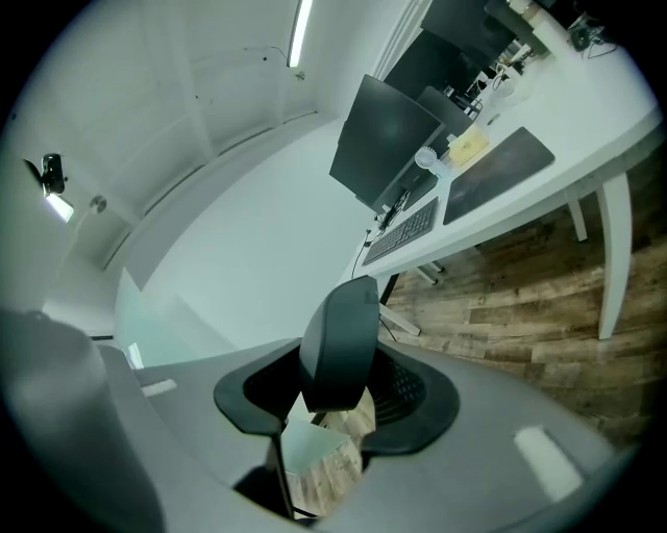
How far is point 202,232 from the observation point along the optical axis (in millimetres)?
1624

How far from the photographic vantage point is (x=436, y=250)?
327mm

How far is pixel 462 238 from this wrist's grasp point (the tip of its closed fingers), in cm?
31.6

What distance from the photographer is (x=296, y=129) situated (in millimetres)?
2534

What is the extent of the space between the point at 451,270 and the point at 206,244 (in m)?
2.585

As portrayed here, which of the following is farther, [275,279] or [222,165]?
[222,165]

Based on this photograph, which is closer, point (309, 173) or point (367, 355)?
point (367, 355)

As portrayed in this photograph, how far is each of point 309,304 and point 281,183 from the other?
167.9 centimetres

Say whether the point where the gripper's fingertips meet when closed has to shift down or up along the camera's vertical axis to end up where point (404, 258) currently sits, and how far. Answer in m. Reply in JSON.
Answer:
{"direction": "up", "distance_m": 0.066}

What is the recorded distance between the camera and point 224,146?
204.5 cm

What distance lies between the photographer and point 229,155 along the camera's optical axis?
6.716ft

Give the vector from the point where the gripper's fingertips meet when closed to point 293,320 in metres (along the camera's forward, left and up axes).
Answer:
(1.438, 0.432, -0.534)

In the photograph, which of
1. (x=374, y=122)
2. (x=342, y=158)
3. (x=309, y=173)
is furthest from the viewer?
(x=309, y=173)

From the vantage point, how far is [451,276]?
109.2 cm

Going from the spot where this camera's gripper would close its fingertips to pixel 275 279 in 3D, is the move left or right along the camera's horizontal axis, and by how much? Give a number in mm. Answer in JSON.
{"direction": "left", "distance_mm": 642}

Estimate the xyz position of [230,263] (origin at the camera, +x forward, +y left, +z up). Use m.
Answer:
(1.587, 1.186, -0.005)

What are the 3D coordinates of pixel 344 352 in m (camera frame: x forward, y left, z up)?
(0.078, -0.005, -0.048)

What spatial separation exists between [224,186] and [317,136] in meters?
1.903

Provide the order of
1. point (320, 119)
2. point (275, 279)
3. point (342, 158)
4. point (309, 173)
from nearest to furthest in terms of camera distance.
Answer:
point (342, 158) → point (275, 279) → point (309, 173) → point (320, 119)

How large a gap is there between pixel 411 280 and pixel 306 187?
179.1cm

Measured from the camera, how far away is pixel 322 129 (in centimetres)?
259.4

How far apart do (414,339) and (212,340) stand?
193.9 cm

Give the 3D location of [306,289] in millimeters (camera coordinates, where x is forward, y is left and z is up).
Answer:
(1655, 310, -284)

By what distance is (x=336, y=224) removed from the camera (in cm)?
193.7

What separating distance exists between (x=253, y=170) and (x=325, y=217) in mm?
1395

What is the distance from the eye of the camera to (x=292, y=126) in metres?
2.566

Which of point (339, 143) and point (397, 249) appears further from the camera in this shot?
point (339, 143)
